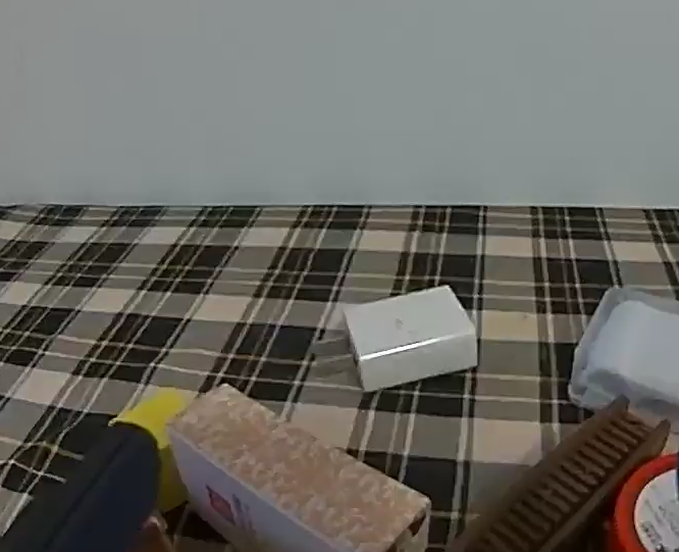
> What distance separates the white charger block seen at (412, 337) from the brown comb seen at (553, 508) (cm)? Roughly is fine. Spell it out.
Nine centimetres.
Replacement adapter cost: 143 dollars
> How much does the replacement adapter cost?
The replacement adapter costs 143 dollars.
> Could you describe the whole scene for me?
Several small items are spread over a black, beige and grey checked cloth, with a plain pale wall behind. A white plug adapter lies in the middle, with a patterned box and a brown ridged object nearer the camera. A clear plastic container sits at the right edge, and a dark object and something yellow are at the lower left.
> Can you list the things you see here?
I can see a white charger plug, a patterned box, a brown ridged object, a clear plastic container, a round red item with a white label, and something yellow beside a dark object, all on a checked cloth.
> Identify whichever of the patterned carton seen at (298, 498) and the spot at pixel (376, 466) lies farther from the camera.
The spot at pixel (376, 466).
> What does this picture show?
It shows a white charger plug and several other small items on a checked cloth in front of a plain pale wall.
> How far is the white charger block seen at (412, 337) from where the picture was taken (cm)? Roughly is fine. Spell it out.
Twenty-four centimetres.
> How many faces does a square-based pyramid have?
A square-based pyramid has five faces.
